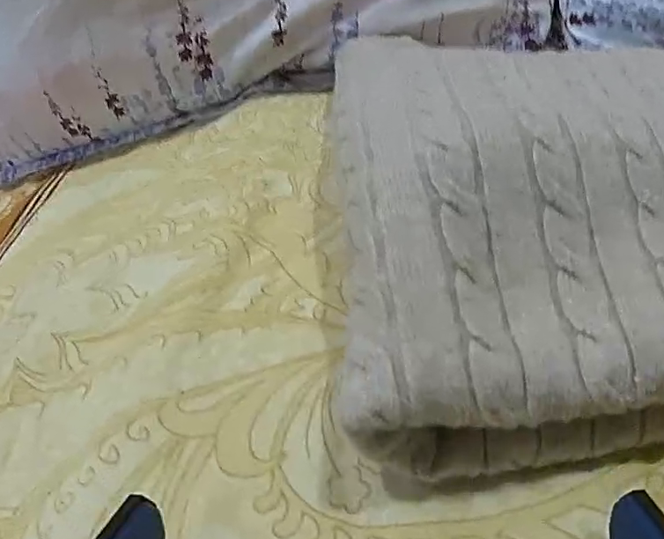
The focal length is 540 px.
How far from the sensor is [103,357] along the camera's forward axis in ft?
0.614

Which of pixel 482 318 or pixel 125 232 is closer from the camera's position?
pixel 482 318

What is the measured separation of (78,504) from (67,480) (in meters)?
0.011

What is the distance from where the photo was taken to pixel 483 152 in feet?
0.443

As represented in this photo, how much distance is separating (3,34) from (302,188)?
23.3cm

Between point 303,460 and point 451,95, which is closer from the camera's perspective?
point 303,460

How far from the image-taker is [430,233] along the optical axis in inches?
4.97

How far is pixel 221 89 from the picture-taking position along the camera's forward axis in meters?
0.324

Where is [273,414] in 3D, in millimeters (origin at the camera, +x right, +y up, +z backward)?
(-17, -42, -153)

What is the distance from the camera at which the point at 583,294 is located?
0.390 feet

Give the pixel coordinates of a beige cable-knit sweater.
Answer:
[638,252]

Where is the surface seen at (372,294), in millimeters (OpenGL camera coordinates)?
(9, -6, -121)

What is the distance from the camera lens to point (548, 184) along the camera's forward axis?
0.131m

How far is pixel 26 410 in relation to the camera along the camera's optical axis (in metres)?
0.173

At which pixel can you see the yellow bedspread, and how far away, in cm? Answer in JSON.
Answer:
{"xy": [216, 393], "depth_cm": 16.4}

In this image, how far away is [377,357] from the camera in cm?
11.1

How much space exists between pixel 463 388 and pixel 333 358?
65 millimetres

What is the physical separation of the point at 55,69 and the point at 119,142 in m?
0.073

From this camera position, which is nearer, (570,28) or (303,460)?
(303,460)
